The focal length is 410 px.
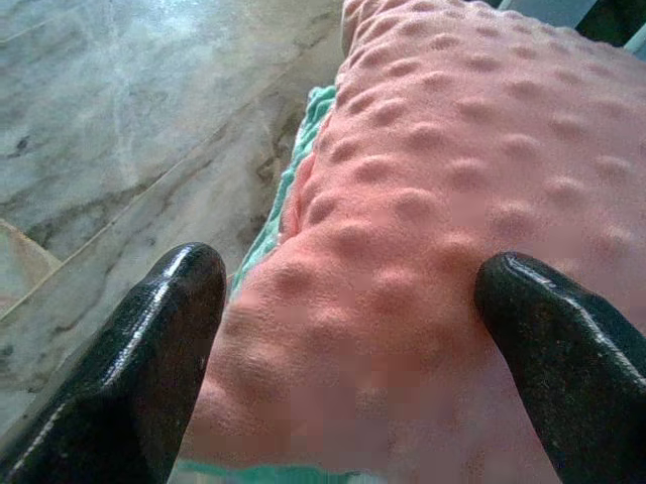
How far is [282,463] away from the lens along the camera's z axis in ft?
0.327

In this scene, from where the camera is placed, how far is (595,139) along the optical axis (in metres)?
0.128

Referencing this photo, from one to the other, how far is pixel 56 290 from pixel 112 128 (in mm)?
247

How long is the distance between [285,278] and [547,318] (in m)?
0.062

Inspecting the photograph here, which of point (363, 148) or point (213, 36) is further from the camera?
point (213, 36)

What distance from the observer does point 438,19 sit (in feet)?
0.580

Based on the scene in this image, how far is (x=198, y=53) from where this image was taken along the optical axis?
2.285ft

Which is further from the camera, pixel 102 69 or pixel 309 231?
pixel 102 69

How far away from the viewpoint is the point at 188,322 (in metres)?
0.076

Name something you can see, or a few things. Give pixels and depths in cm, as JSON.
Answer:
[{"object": "pink pillow", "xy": [454, 201], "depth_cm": 11.7}]

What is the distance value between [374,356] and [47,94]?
68.0 centimetres

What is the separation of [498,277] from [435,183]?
1.60 inches

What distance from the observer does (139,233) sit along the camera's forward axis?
53.4cm

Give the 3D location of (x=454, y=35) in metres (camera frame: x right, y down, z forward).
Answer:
(0.052, -0.084, 0.166)

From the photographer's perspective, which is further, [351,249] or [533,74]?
[533,74]

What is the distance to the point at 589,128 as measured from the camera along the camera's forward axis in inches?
5.15

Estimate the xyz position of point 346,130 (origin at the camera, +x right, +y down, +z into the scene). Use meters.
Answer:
(0.007, -0.040, 0.146)

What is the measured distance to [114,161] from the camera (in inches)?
22.31
